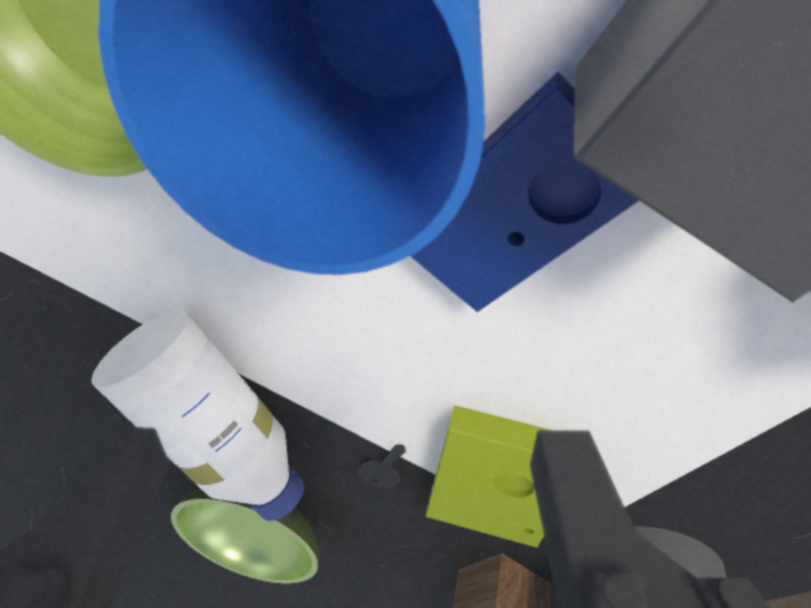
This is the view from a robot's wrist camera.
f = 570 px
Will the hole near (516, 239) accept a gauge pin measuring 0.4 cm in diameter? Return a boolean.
true
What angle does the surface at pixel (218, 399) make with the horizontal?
roughly 77°
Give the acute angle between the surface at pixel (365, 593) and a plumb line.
roughly 90°
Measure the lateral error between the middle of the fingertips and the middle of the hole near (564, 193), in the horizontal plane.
roughly 3.7 cm
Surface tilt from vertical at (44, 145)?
roughly 5°
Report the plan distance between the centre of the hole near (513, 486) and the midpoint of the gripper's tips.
roughly 17.4 cm
